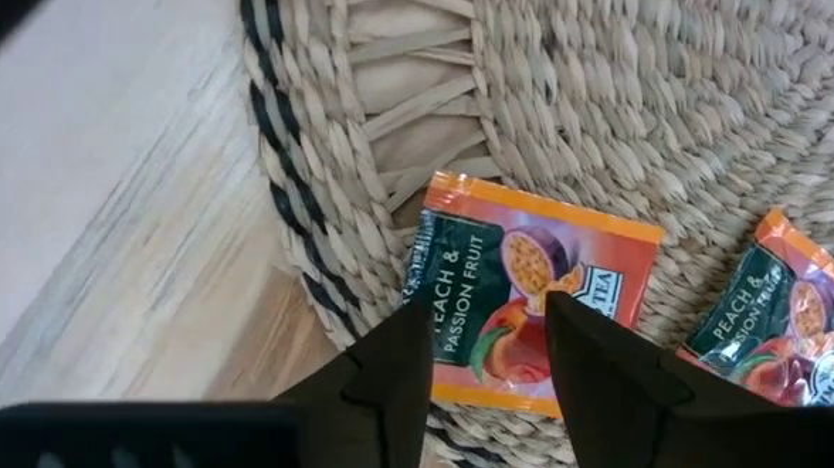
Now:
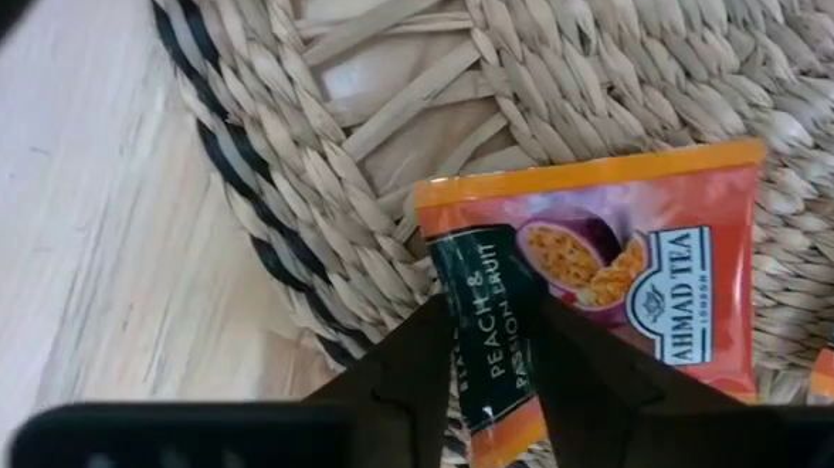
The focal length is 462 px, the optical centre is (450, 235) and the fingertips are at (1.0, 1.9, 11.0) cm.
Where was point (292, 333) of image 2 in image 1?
[290, 270]
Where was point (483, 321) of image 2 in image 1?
[440, 287]
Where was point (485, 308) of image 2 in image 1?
[448, 279]
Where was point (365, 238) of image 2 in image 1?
[362, 203]
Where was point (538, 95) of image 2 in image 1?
[511, 124]
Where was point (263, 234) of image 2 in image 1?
[280, 182]
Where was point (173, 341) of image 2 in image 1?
[187, 261]
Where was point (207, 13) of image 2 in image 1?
[283, 6]
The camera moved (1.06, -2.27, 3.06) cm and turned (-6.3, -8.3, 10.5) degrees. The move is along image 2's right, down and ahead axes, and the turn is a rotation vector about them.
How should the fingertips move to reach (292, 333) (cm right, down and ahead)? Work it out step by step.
In image 1: (290, 270)
Lens distortion: small
With the camera's turn undone = (290, 270) rotated by (6.3, 8.3, -10.5) degrees = (366, 240)
Disparity in y = 240 - 333 = -93 px
Pixels from centre = 240 - 235 = 5 px
Depth = (focal length * move down - pixels from centre * move ahead) / disparity = (462 * (-2.27) - 5 * 3.06) / (-93) = (-1048.74 - 15.3) / (-93) = -1064.04 / (-93) = 11.4 cm
Right of the camera = (x - centre x) * depth / focal length = (292 - 450) * 11.4 / 462 = -3.9 cm
Down from the camera = (y - centre y) * depth / focal length = (333 - 235) * 11.4 / 462 = 2.4 cm
Offset = (right, down, depth) - fingertips = (-3.9, 2.4, 11.4) - (1.0, 1.9, 11.0) = (-4.9, 0.5, 0.4) cm
Between the fingers? maybe
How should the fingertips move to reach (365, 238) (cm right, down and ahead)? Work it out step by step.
In image 1: (362, 203)
Lens distortion: small
With the camera's turn undone = (362, 203) rotated by (6.3, 8.3, -10.5) degrees = (420, 163)
Disparity in y = 163 - 238 = -75 px
Pixels from centre = 163 - 235 = -72 px
Depth = (focal length * move down - pixels from centre * move ahead) / disparity = (462 * (-2.27) - (-72) * 3.06) / (-75) = (-1048.74 - (-220.32)) / (-75) = -828.42 / (-75) = 11.0 cm
Right of the camera = (x - centre x) * depth / focal length = (365 - 450) * 11.0 / 462 = -2.0 cm
Down from the camera = (y - centre y) * depth / focal length = (238 - 235) * 11.0 / 462 = 0.1 cm
Offset = (right, down, depth) - fingertips = (-2.0, 0.1, 11.0) - (1.0, 1.9, 11.0) = (-3.0, -1.8, 0.0) cm
Between the fingers? maybe
